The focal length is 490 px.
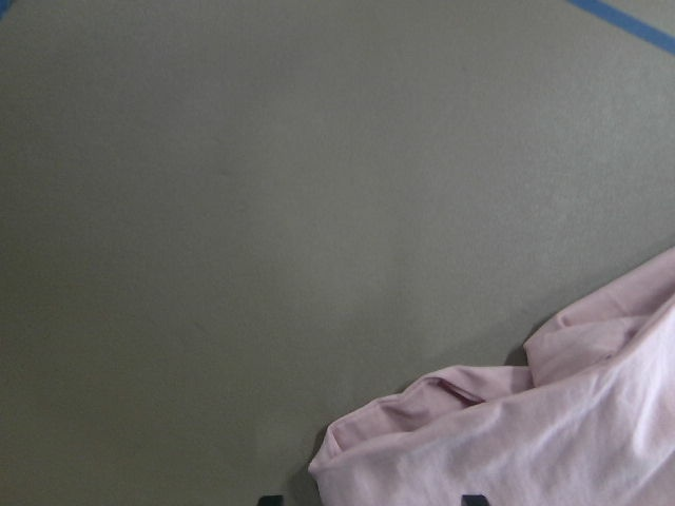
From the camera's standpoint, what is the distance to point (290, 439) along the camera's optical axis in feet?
0.633

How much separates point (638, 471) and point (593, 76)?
0.180m

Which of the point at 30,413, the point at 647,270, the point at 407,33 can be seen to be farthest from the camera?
the point at 407,33

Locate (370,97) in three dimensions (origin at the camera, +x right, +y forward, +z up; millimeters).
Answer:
(15, 228, 74)

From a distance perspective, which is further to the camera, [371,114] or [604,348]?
[371,114]

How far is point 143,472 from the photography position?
18.6 centimetres

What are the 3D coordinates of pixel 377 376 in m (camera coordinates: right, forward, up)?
(0.016, 0.201, -0.050)

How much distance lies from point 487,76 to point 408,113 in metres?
0.044

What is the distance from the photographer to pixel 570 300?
21.5cm

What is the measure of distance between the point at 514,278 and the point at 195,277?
0.448 feet

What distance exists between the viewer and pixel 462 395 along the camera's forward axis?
0.656 feet

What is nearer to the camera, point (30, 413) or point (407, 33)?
point (30, 413)

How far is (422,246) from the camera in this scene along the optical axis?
21.4cm

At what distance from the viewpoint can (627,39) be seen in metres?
0.245

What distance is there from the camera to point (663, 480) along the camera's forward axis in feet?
0.661

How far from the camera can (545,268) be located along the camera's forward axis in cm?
21.7

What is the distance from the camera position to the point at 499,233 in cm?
21.8

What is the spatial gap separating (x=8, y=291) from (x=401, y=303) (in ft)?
0.524

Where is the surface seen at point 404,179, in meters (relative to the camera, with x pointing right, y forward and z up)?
(0.030, 0.220, 0.034)

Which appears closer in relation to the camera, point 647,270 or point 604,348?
point 604,348

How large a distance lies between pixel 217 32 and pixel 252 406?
0.169 meters

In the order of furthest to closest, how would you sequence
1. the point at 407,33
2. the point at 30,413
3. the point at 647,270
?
the point at 407,33
the point at 647,270
the point at 30,413

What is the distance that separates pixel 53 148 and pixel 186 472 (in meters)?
0.147
